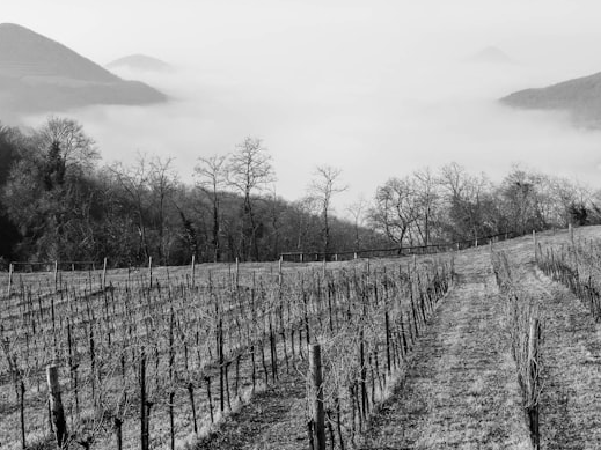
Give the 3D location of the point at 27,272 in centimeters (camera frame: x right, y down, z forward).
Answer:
(-1849, 322, 4389)

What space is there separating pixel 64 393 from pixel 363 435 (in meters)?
8.47

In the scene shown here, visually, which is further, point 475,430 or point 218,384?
point 218,384

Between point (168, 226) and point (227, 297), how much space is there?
37393 mm

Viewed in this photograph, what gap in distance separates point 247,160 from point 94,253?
15856 mm

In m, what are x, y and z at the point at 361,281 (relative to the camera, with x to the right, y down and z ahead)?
(3.12, 2.92, 35.23)

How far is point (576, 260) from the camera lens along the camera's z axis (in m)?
35.5

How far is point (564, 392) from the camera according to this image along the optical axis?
51.3 ft

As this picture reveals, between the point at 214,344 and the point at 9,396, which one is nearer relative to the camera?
the point at 9,396

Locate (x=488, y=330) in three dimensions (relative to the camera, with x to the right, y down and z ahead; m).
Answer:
(6.20, 3.48, 23.06)

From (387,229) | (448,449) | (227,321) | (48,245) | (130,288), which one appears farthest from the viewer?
(387,229)

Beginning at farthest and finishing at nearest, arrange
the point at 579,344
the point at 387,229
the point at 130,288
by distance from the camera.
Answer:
1. the point at 387,229
2. the point at 130,288
3. the point at 579,344

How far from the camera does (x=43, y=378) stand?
18.4 metres

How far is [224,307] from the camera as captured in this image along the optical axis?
29.7 metres

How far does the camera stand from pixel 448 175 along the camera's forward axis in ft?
266

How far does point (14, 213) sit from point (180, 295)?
3072 centimetres

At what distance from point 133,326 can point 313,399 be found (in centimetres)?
1482

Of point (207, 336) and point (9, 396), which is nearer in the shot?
point (9, 396)

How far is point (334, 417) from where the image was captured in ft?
45.9

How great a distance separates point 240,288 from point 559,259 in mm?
18228

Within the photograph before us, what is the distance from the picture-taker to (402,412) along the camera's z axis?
14.8m

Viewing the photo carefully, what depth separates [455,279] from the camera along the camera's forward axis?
38224 millimetres

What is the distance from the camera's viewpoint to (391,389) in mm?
16551
